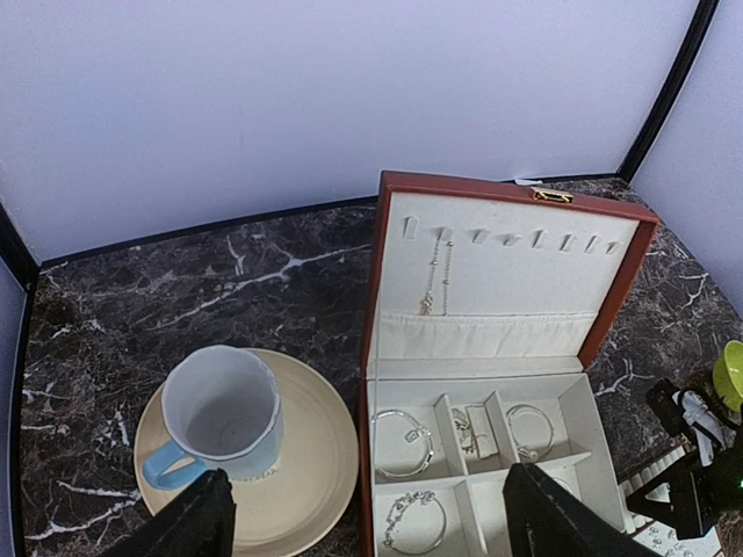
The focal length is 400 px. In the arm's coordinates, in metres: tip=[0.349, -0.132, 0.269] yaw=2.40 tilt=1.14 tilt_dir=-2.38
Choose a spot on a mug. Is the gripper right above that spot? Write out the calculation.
Mug: pixel (223, 418)
Going straight down, the gripper lands at: (329, 545)
Offset right in the picture ~ -0.095 m
Offset up in the picture ~ 0.098 m
Picture right, in the arm's axes = (cos(yaw), sin(yaw)) = (cos(2.40), sin(2.40)) = (-0.737, 0.675)
Picture up, in the arm's axes = (-sin(yaw), cos(yaw)) = (-0.675, -0.737)
Move = offset right * picture right + offset up * picture up = -0.095 * (-0.737, 0.675) + 0.098 * (-0.675, -0.737) = (0.004, -0.136) m
New position = tip + move = (0.349, -0.132) + (0.004, -0.136) = (0.353, -0.268) m
Distance to move = sqrt(0.004**2 + (-0.136)**2) = 0.136 m
Lined up (within 0.02 m)? 0.136 >= 0.02, so no
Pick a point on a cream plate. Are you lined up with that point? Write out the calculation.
Cream plate: pixel (287, 510)
Going straight down, the gripper lands at: (329, 545)
Offset right in the picture ~ -0.038 m
Offset up in the picture ~ 0.029 m
Picture right, in the arm's axes = (cos(yaw), sin(yaw)) = (cos(2.40), sin(2.40)) = (-0.737, 0.675)
Picture up, in the arm's axes = (-sin(yaw), cos(yaw)) = (-0.675, -0.737)
Move = offset right * picture right + offset up * picture up = -0.038 * (-0.737, 0.675) + 0.029 * (-0.675, -0.737) = (0.008, -0.047) m
New position = tip + move = (0.349, -0.132) + (0.008, -0.047) = (0.357, -0.179) m
Distance to move = sqrt(0.008**2 + (-0.047)**2) = 0.048 m
Lined up (within 0.02 m)? 0.048 >= 0.02, so no
